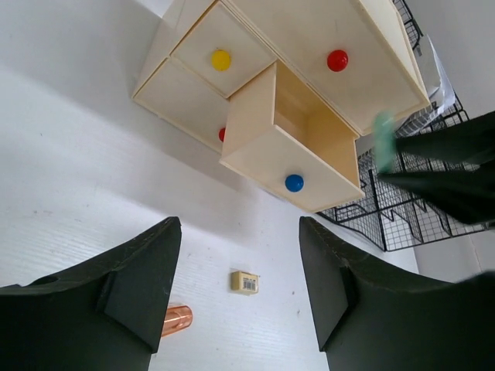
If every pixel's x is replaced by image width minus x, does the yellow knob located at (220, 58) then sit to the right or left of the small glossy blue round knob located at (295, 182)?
Right.
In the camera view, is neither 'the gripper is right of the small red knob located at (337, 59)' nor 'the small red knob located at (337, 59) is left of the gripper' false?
No.
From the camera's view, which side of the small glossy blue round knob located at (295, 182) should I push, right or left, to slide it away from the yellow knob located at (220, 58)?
Left.
